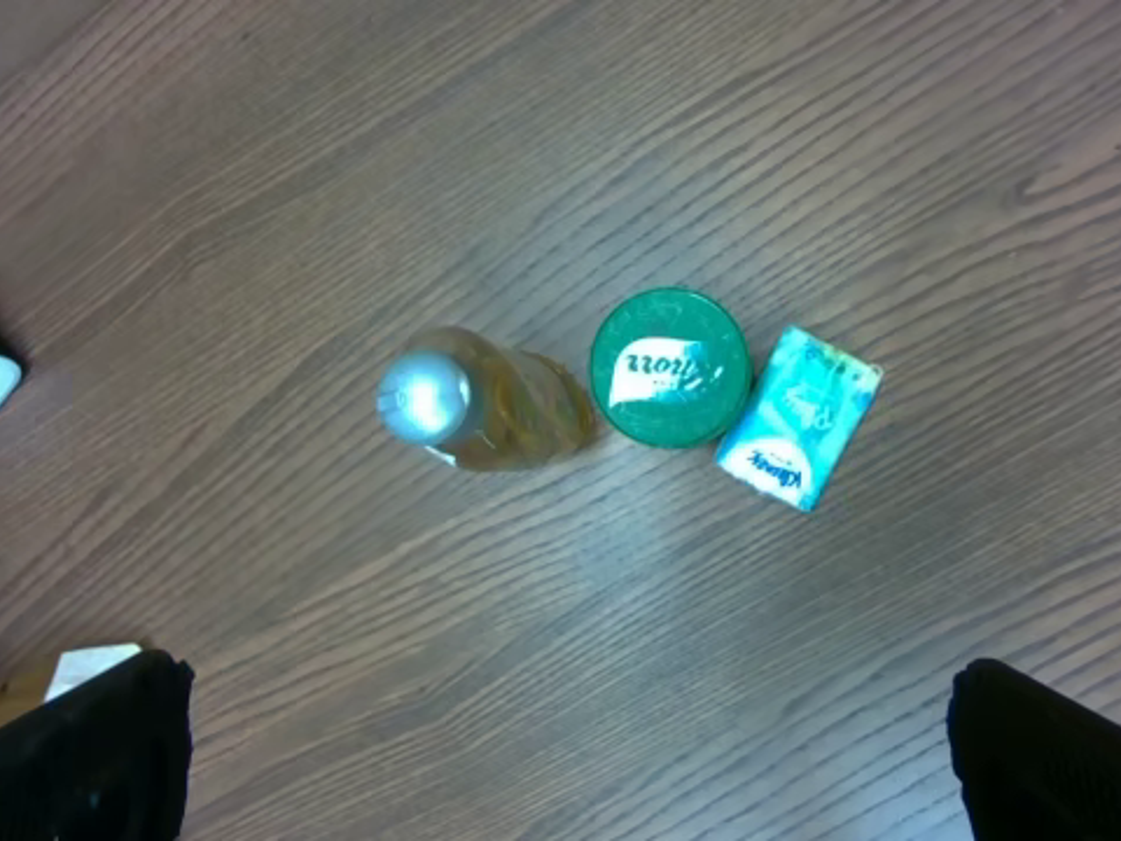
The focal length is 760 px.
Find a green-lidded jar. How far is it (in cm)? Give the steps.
Position in the image: (669, 370)
Edge pixels: (589, 367), (750, 367)
Span in pixels = 750 − 589 = 161 px
Actual span ≈ 6.4 cm
Depth = focal length × actual span / span in pixels = 760 × 6.4 / 161 = 30.2 cm
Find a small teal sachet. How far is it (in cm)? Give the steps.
Position in the image: (799, 419)
Edge pixels: (759, 491), (835, 349)
Span in pixels = √((835 − 759)² + (491 − 349)²) = 161 px
Actual span ≈ 7.4 cm
Depth = focal length × actual span / span in pixels = 760 × 7.4 / 161 = 34.9 cm
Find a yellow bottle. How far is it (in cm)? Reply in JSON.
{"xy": [470, 409], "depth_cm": 23.8}
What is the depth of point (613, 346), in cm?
30.4
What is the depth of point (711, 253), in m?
0.383
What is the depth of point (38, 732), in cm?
7.0
